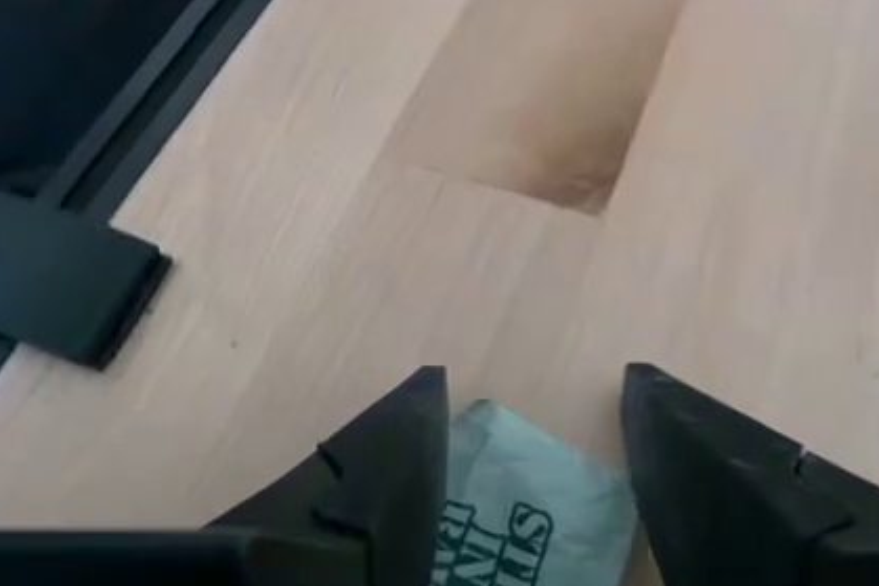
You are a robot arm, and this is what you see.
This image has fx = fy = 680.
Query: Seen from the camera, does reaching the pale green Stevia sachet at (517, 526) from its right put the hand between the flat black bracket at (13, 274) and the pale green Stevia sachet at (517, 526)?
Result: no
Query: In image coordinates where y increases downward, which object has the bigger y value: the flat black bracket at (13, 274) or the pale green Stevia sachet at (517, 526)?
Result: the pale green Stevia sachet
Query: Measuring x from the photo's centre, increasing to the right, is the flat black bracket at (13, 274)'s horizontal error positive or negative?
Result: negative
